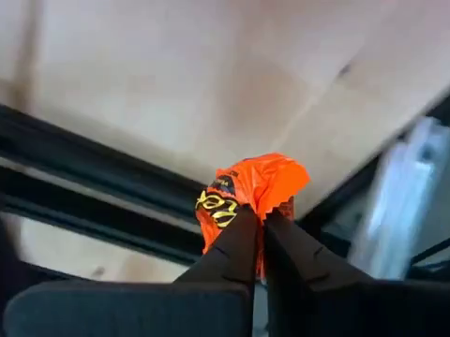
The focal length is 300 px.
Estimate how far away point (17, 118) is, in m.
0.163
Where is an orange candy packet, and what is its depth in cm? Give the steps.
Position in the image: (254, 187)
Endpoints: (197, 216), (306, 174)
Span in the image = √((306 - 197)² + (216 - 174)²) = 117 px
True span ≈ 4.4 cm
Depth = focal length · true span / span in the image = 300 · 4.4 / 117 = 11.3 cm
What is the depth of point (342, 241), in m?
0.204
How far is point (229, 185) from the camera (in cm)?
11.1
